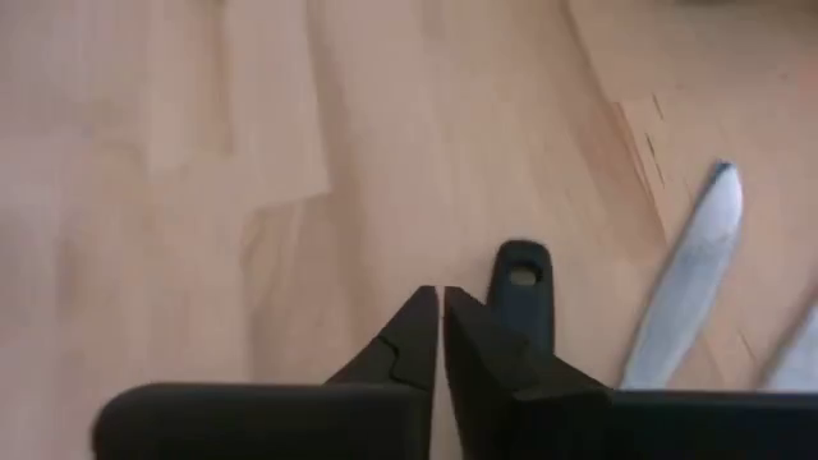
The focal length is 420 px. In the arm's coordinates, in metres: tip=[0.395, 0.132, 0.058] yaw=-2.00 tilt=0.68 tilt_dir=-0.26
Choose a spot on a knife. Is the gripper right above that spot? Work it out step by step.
Knife: pixel (688, 283)
Going straight down, the gripper lands at: (452, 326)
Offset right in the picture ≈ 0.097 m
Offset up in the picture ≈ 0.017 m
Picture right, in the arm's axes = (cos(yaw), sin(yaw)) = (cos(-2.00), sin(-2.00)) = (-0.416, -0.909)
Picture up, in the arm's axes = (-sin(yaw), cos(yaw)) = (0.909, -0.416)
Move = offset right × picture right + offset up × picture up = 0.097 × (-0.416, -0.909) + 0.017 × (0.909, -0.416) = (-0.025, -0.095) m
Target = tip + move = (0.395, 0.132) + (-0.025, -0.095) = (0.370, 0.037) m
Length of the move = √((-0.025)² + (-0.095)²) = 0.098 m
Lined up (within 0.02 m)? 0.098 ≥ 0.02, so no
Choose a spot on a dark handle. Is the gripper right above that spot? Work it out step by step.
Dark handle: pixel (520, 288)
Going straight down, the gripper lands at: (452, 326)
Offset right in the picture ≈ 0.028 m
Offset up in the picture ≈ 0.014 m
Picture right, in the arm's axes = (cos(yaw), sin(yaw)) = (cos(-2.00), sin(-2.00)) = (-0.416, -0.909)
Picture up, in the arm's axes = (-sin(yaw), cos(yaw)) = (0.909, -0.416)
Move = offset right × picture right + offset up × picture up = 0.028 × (-0.416, -0.909) + 0.014 × (0.909, -0.416) = (0.001, -0.031) m
Target = tip + move = (0.395, 0.132) + (0.001, -0.031) = (0.396, 0.101) m
Length of the move = √(0.001² + (-0.031)²) = 0.031 m
Lined up (within 0.02 m)? 0.031 ≥ 0.02, so no
